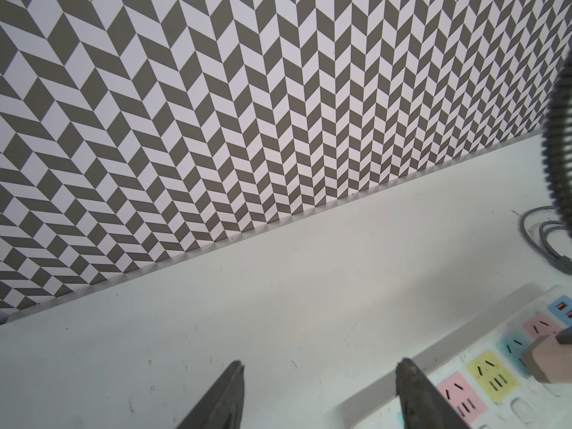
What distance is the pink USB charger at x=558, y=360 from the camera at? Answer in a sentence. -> The image puts the pink USB charger at x=558, y=360 at a depth of 6.7 inches.
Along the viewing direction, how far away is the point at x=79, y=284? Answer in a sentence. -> The point at x=79, y=284 appears at a camera distance of 16.8 inches.
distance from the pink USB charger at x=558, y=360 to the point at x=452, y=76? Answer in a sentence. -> The point at x=452, y=76 lies at a distance from the pink USB charger at x=558, y=360 of about 17.0 inches.
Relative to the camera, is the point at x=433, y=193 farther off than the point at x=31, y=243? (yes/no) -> yes
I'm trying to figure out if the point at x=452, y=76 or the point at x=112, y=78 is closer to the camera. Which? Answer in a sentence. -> Between the point at x=452, y=76 and the point at x=112, y=78, the lens is nearest to the point at x=112, y=78.
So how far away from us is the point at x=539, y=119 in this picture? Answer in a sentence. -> From the viewpoint of this photo, the point at x=539, y=119 is 21.3 inches away.
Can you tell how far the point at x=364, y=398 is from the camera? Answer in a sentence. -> Seen from the camera, the point at x=364, y=398 lies at a depth of 9.4 inches.
